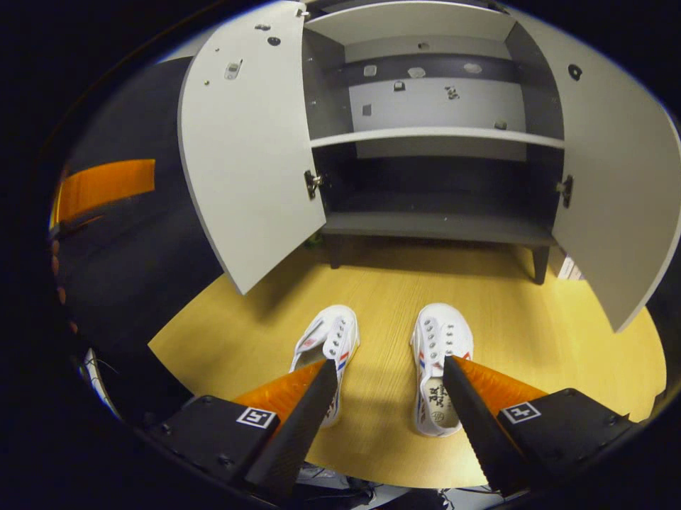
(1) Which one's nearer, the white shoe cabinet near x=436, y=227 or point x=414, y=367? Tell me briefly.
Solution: Between the white shoe cabinet near x=436, y=227 and point x=414, y=367, the lens is nearest to point x=414, y=367.
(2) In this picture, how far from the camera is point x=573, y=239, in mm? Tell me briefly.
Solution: Point x=573, y=239 has a depth from the camera of 198 millimetres.
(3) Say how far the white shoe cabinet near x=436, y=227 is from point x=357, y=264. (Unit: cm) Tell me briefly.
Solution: Going straight from the white shoe cabinet near x=436, y=227 to point x=357, y=264 covers 23.0 centimetres.
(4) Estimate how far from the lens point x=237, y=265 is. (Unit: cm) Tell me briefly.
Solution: Point x=237, y=265 is at a depth of 28.9 centimetres.
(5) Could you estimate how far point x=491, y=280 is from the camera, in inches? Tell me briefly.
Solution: Along the camera's viewing axis, point x=491, y=280 is 15.5 inches out.
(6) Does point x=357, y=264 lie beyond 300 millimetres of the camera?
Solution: Yes.
